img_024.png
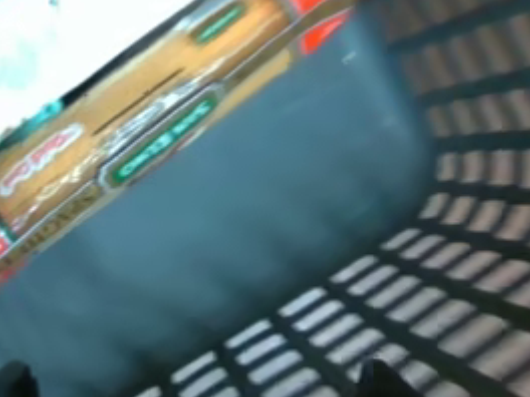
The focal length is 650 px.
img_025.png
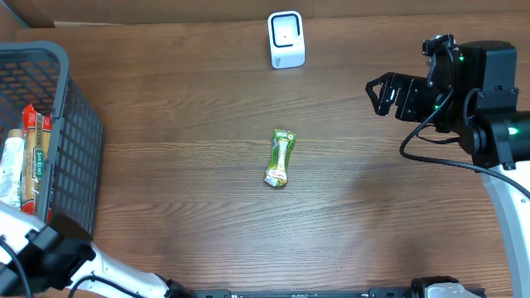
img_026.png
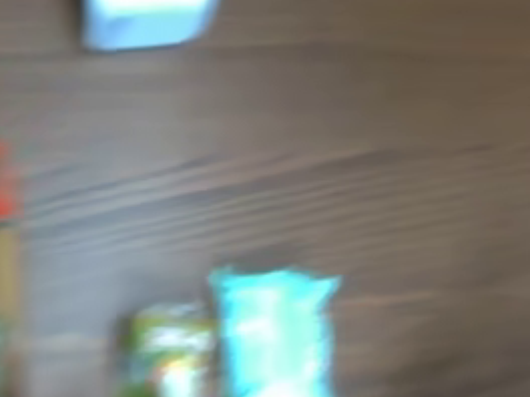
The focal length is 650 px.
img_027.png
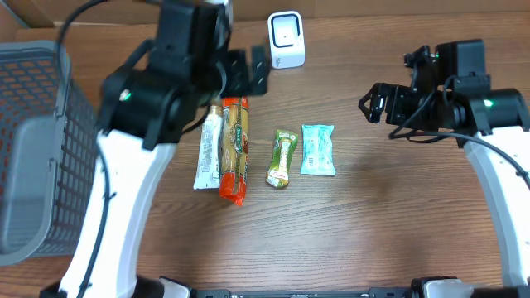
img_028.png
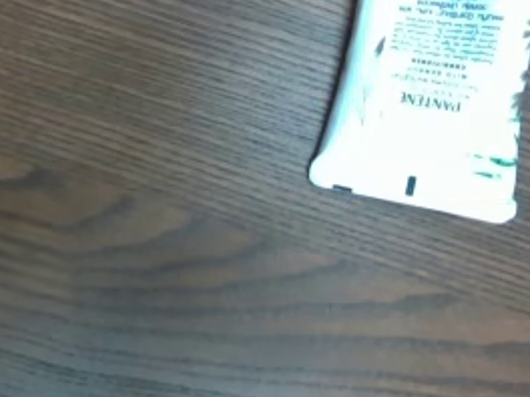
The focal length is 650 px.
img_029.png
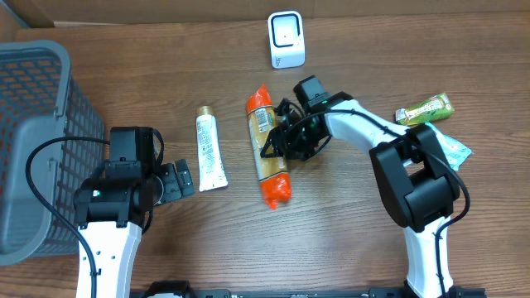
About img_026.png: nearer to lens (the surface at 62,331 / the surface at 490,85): The surface at 62,331
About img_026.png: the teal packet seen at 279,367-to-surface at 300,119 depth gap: 84 mm
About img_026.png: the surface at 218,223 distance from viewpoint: 495 mm
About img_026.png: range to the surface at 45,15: 483 mm
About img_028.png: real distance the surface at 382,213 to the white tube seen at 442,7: 85 mm
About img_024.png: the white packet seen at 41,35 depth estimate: 310 mm
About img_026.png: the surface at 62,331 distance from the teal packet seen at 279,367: 151 mm
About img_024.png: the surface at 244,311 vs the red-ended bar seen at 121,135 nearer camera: The red-ended bar seen at 121,135
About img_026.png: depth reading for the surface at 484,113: 615 mm
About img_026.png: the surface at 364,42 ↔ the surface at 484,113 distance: 129 mm
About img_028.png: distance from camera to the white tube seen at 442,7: 240 mm
